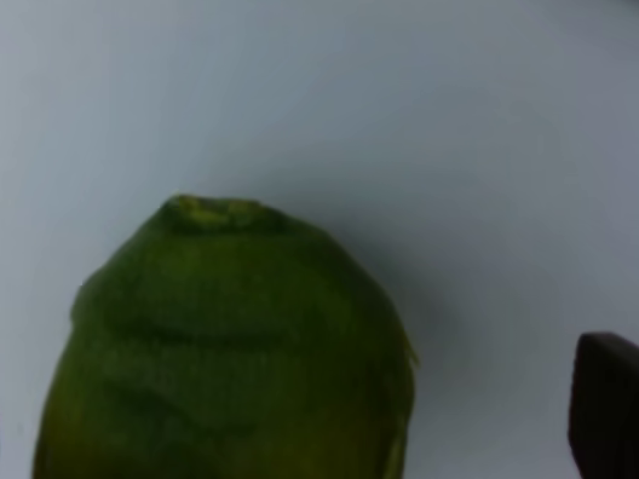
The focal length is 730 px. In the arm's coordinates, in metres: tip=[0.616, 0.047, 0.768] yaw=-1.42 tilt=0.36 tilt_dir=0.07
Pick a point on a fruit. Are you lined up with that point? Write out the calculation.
Fruit: pixel (232, 334)
Where the gripper would land: (283, 380)
Gap right in the picture ≈ -0.008 m
Gap up in the picture ≈ 0.010 m
Picture right, in the arm's axes = (cos(yaw), sin(yaw)) = (cos(-1.42), sin(-1.42)) = (0.150, -0.989)
Picture up, in the arm's axes = (-sin(yaw), cos(yaw)) = (0.989, 0.150)
Move = gap right × picture right + gap up × picture up = -0.008 × (0.150, -0.989) + 0.010 × (0.989, 0.150) = (0.009, 0.009) m
Target = tip + move = (0.616, 0.047) + (0.009, 0.009) = (0.625, 0.056) m
Distance to move = √(0.009² + 0.009²) = 0.013 m
Lined up (within 0.02 m)? 0.013 < 0.02, so yes
